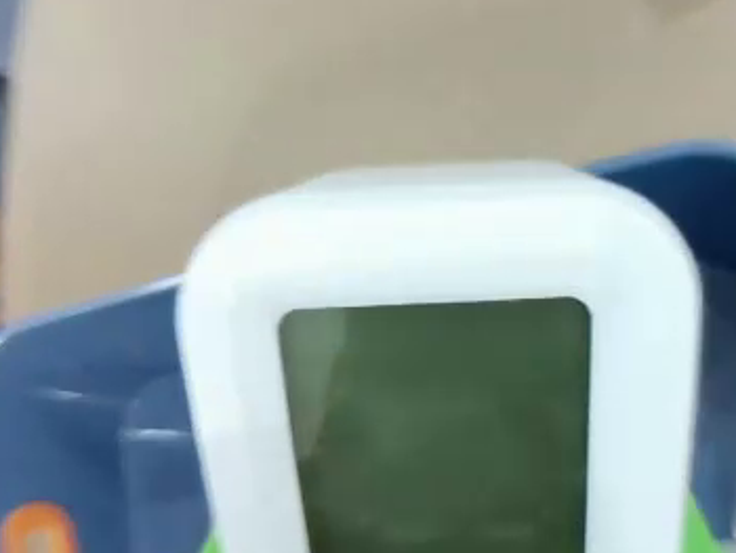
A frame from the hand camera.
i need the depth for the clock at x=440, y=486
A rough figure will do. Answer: 9 centimeters
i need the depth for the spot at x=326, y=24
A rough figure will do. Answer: 34 centimeters
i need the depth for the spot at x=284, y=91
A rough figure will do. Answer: 34 centimeters
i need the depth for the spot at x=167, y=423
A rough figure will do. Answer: 31 centimeters
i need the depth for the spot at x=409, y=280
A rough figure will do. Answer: 9 centimeters
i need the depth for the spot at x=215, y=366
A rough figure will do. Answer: 10 centimeters
